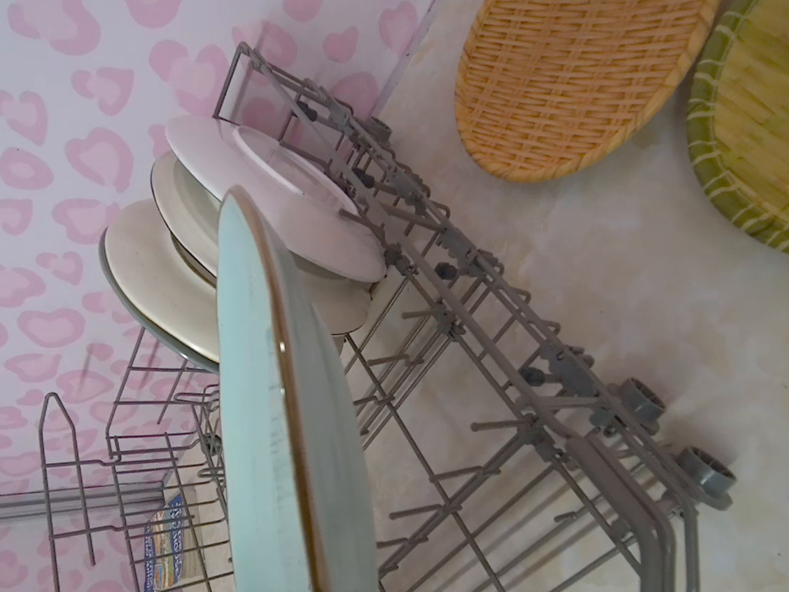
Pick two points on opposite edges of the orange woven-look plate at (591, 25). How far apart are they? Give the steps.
Physical size ~ 17.0 cm
Edges: (461, 60), (692, 60)
Size in the image = 692 - 461 = 231 px
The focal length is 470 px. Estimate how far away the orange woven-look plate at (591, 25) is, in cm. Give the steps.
Distance from the camera = focal length * physical size / size in the image = 470 * 17.0 / 231 = 34.6 cm
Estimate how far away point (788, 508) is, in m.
0.243
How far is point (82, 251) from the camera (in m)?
0.535
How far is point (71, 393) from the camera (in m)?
0.692
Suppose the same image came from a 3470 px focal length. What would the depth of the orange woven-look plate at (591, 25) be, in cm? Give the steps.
Distance from the camera = focal length * physical size / size in the image = 3470 * 17.0 / 231 = 255.4 cm
